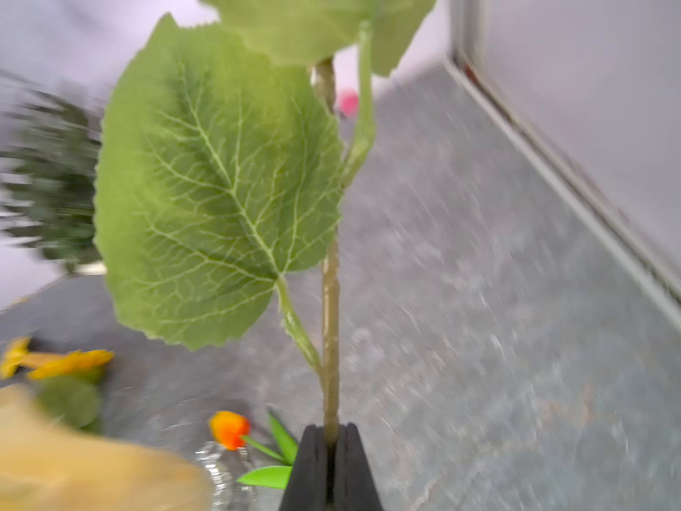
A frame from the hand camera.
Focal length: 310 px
Confirm or deny: the orange tulip is wider than 18mm. Reply YES or NO.
=> YES
How far into the scene is the orange tulip, counting from the camera in mm? Digits only.
=> 329
